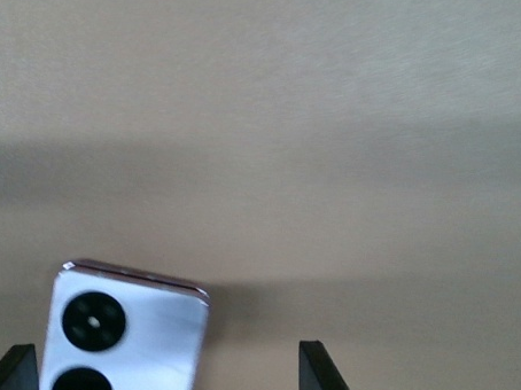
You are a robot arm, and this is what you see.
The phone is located 5 centimetres from the end effector's fingertips.
